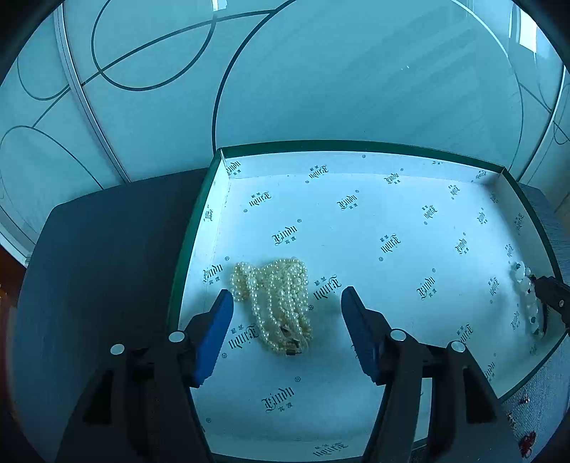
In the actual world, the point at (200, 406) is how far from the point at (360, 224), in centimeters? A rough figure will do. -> 17 cm
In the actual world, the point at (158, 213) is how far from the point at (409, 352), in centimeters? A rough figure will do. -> 21 cm
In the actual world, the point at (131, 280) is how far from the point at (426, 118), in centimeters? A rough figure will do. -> 34 cm
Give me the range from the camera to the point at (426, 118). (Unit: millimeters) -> 189 mm
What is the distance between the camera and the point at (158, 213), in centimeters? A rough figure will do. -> 18 cm
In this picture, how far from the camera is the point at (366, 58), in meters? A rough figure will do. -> 0.14 m
